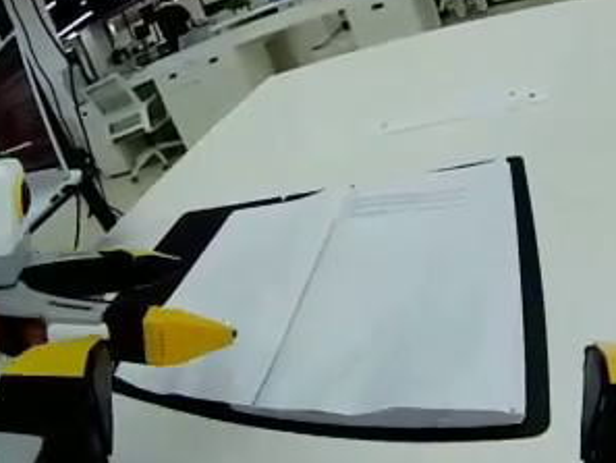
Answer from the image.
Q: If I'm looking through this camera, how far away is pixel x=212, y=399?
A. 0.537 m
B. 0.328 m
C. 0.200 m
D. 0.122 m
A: B.
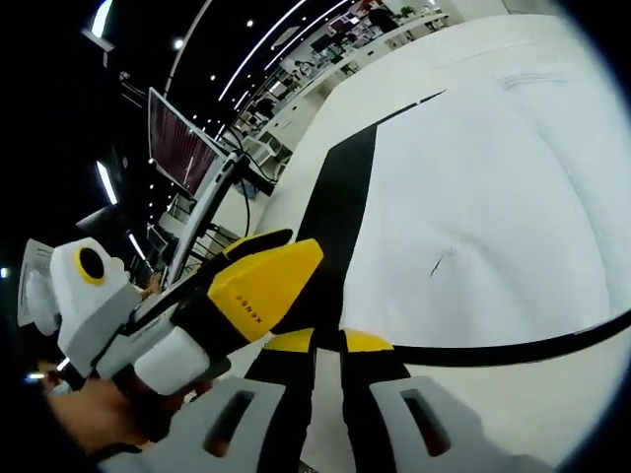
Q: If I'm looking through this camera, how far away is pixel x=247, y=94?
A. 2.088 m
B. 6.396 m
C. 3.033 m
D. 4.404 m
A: D.
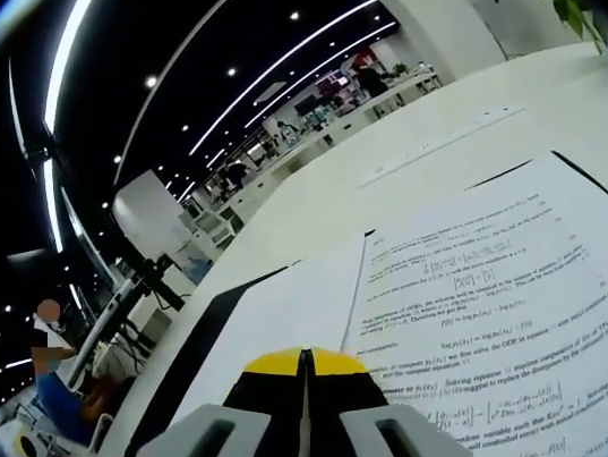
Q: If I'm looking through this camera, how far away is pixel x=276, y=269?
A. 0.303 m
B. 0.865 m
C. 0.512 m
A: A.
